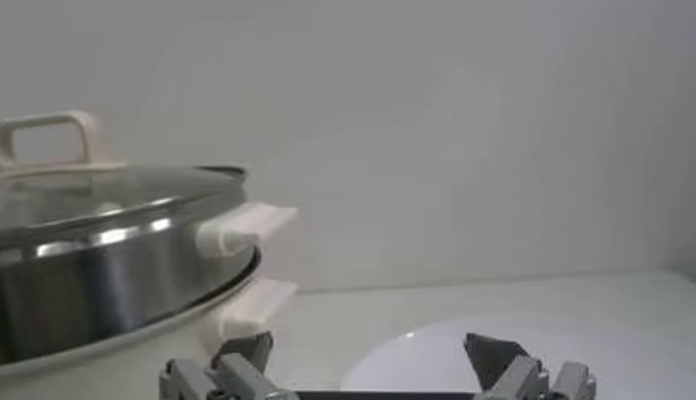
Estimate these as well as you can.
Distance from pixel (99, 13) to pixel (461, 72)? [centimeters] 49.4
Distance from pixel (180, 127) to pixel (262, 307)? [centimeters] 45.0
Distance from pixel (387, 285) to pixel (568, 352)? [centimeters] 28.3
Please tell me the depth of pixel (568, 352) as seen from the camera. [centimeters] 50.2
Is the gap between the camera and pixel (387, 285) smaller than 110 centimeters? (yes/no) yes
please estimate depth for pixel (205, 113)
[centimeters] 71.8
